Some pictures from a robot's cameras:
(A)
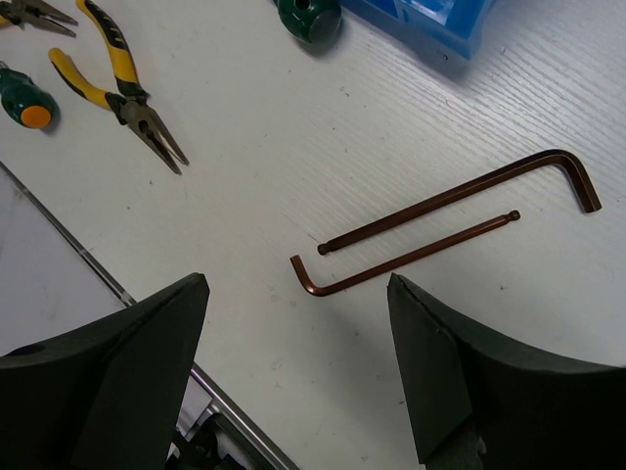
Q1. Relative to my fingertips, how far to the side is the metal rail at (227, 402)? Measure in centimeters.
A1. Left 6.7 centimetres

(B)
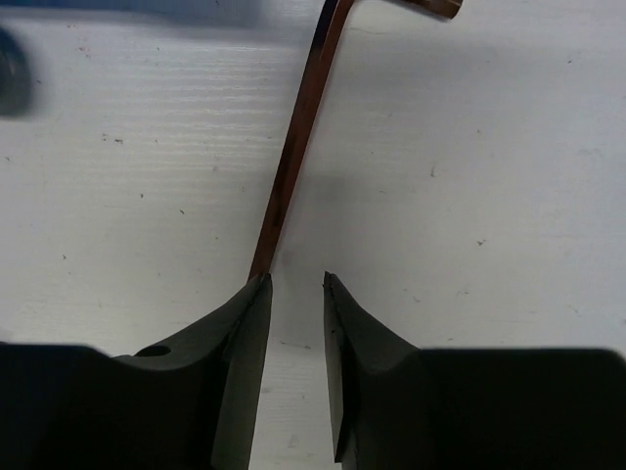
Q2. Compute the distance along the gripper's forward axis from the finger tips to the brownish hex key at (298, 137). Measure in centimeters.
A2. 3.8 centimetres

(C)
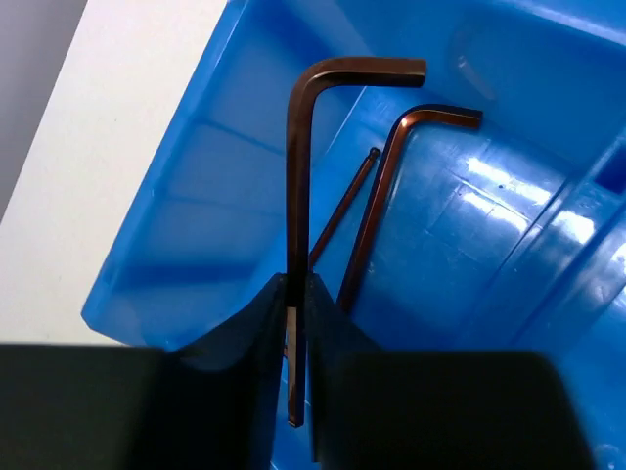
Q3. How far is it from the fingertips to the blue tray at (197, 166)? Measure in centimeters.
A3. 7.4 centimetres

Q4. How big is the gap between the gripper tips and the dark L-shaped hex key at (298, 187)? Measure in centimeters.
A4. 4.1 centimetres

